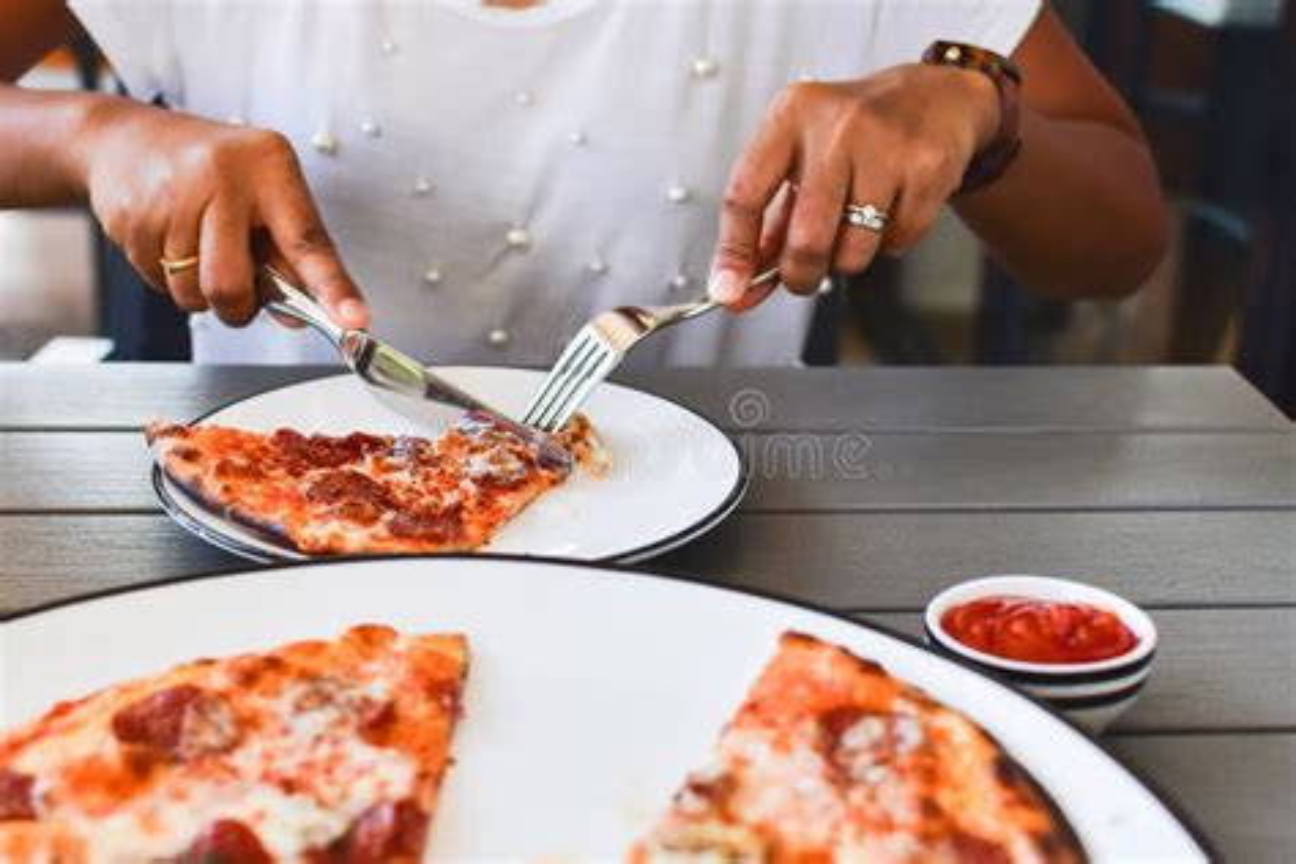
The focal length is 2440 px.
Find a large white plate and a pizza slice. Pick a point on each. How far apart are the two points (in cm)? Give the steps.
Large white plate: at (564, 520), depth: about 102.6 cm
Pizza slice: at (375, 479), depth: about 105.5 cm
Offset in the image plane: about 8.4 cm
Depth offset = 105.5 - 102.6 = 2.9 cm
Distance = sqrt(offset in the image plane^2 + depth offset^2) = sqrt(8.4^2 + 2.9^2) = 8.9 cm
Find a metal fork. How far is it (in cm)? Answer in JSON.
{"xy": [605, 354], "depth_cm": 112.2}
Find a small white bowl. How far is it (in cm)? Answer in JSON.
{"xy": [1051, 679], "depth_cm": 87.3}
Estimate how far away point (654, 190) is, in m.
1.43
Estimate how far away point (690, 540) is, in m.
1.00
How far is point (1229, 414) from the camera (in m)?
1.22
